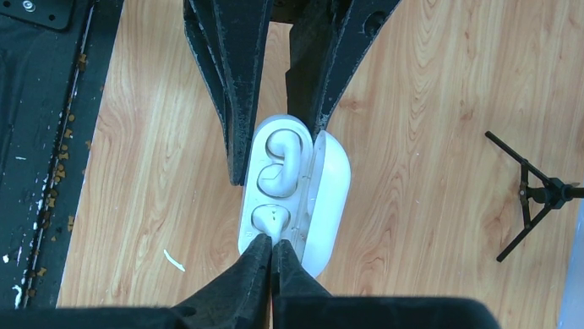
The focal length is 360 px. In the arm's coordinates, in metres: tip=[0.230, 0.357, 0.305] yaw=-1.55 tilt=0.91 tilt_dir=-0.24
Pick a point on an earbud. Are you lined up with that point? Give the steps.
Earbud: at (279, 175)
Spot straight below the gripper: (208, 214)
Gap right in the image ≈ 0.001 m
Gap up in the image ≈ 0.028 m
Image right, in the arm's axes = (cos(yaw), sin(yaw)) = (cos(-1.55), sin(-1.55)) = (0.021, -1.000)
Image up, in the arm's axes = (-sin(yaw), cos(yaw)) = (1.000, 0.021)
Move = gap right × image right + gap up × image up = 0.001 × (0.021, -1.000) + 0.028 × (1.000, 0.021) = (0.028, 0.000) m
Goal = tip + move = (0.230, 0.357) + (0.028, 0.000) = (0.258, 0.357) m
Length of the move = √(0.028² + 0.000²) = 0.028 m
Lined up (within 0.02 m)? 0.028 ≥ 0.02, so no
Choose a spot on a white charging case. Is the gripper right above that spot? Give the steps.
White charging case: at (313, 205)
Spot straight below the gripper: (208, 214)
Gap right in the image ≈ 0.010 m
Gap up in the image ≈ 0.017 m
Image right, in the arm's axes = (cos(yaw), sin(yaw)) = (cos(-1.55), sin(-1.55)) = (0.021, -1.000)
Image up, in the arm's axes = (-sin(yaw), cos(yaw)) = (1.000, 0.021)
Move = gap right × image right + gap up × image up = 0.010 × (0.021, -1.000) + 0.017 × (1.000, 0.021) = (0.017, -0.010) m
Goal = tip + move = (0.230, 0.357) + (0.017, -0.010) = (0.247, 0.347) m
Length of the move = √(0.017² + (-0.010)²) = 0.01972 m
Lined up (within 0.02 m)? 0.01972 < 0.02, so yes
